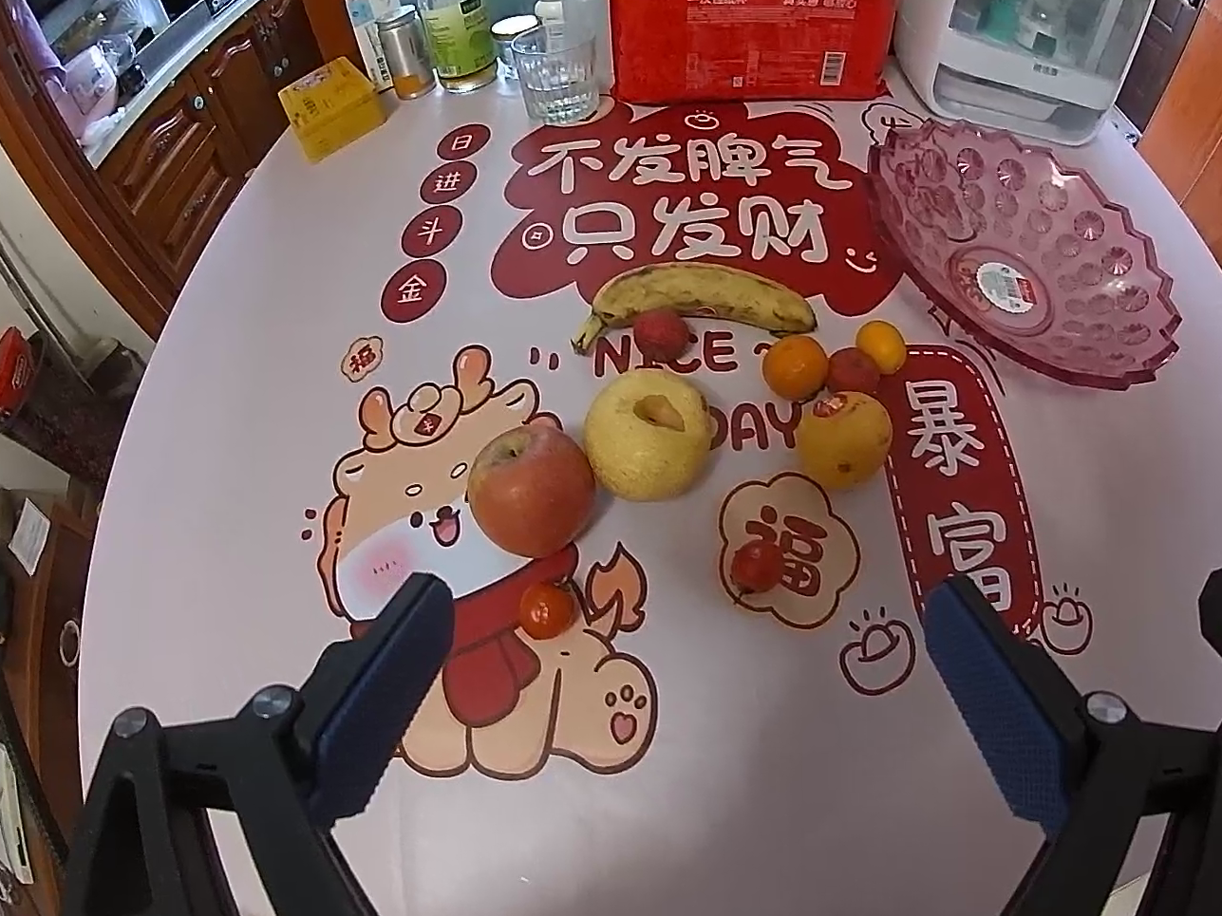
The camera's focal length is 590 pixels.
> A graduated filter darkens the photo progressively toward its top edge. Which of the red apple or the banana gets darkened more? Format: JSON
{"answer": "the banana"}
> Horizontally in the camera view, the space between the red paper-cup pack and the red apple lies on which side of the red apple, left or right? Format: JSON
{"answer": "right"}
> Does nudging the red apple toward the left edge of the picture mean closing in on the red paper-cup pack sideways? Format: JSON
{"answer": "no"}
> Would a depth camera at this viewpoint give the red paper-cup pack a greater depth reading than the yellow pear? Format: JSON
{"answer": "yes"}
> Of two statements, 'the yellow-orange fruit at column 842, row 438 is left of the centre' and 'the yellow-orange fruit at column 842, row 438 is right of the centre', which is false, the second or the first? Format: JSON
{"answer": "the first"}
> Suppose a light puff of air blows the yellow-orange fruit at column 842, row 438 slightly toward the camera's right. Do the yellow-orange fruit at column 842, row 438 and the yellow pear end up closer together or further apart? Format: JSON
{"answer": "further apart"}
